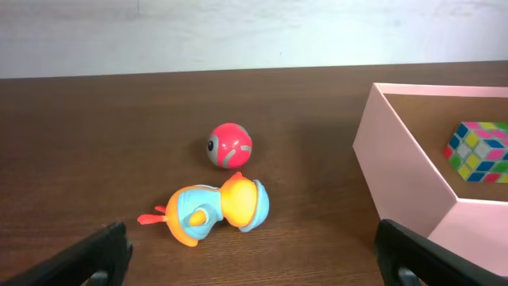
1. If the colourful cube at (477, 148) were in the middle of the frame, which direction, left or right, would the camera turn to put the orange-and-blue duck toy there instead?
left
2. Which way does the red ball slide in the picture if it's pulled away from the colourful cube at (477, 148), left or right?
left
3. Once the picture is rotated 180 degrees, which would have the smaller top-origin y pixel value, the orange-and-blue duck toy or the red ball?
the orange-and-blue duck toy
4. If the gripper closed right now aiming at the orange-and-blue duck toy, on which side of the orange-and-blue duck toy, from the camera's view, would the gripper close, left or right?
right
